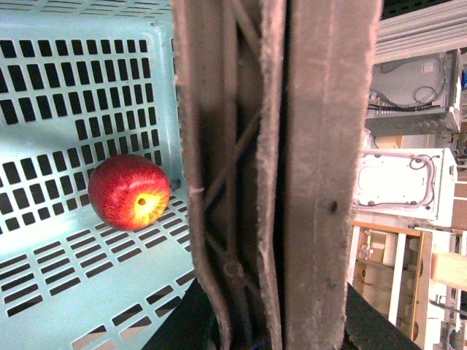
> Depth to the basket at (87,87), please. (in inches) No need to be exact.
I'd estimate 11 inches.
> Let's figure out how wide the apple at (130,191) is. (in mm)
I'd say 71 millimeters.
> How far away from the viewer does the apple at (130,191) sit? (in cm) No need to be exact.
Maybe 26 centimeters.
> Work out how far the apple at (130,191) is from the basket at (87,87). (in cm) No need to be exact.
Around 11 centimeters.
